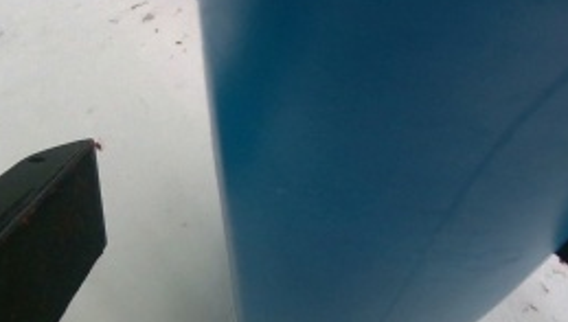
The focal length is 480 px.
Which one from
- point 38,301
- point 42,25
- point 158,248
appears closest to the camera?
point 38,301

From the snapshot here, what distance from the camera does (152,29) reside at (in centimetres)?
22.0

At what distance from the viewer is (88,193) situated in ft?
0.281

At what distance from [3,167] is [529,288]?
196 millimetres

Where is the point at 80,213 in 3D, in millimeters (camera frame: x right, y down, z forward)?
(-35, 9, 83)

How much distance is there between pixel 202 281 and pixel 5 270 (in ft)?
0.334

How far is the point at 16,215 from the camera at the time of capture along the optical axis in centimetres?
6.7

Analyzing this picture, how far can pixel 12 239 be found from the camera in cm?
6.6

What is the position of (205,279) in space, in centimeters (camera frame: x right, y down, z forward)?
(-2.6, 4.0, 16.3)

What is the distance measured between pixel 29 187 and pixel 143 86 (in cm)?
13.6

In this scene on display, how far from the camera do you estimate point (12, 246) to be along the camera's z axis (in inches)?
2.59

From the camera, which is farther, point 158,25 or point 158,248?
point 158,25

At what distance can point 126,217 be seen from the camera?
0.565ft

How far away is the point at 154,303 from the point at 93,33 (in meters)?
0.129

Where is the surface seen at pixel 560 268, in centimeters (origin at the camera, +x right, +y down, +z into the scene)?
(9.8, 3.8, 17.1)

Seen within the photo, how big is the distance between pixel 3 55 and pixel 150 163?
0.294 ft

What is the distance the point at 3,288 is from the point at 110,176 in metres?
0.120

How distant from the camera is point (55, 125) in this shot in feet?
0.624

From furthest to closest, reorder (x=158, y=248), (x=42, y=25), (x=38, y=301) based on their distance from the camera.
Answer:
1. (x=42, y=25)
2. (x=158, y=248)
3. (x=38, y=301)

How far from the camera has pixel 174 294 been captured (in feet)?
0.525

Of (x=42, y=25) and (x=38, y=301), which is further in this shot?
(x=42, y=25)

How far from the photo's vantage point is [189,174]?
183 millimetres

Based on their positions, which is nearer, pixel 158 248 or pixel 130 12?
pixel 158 248
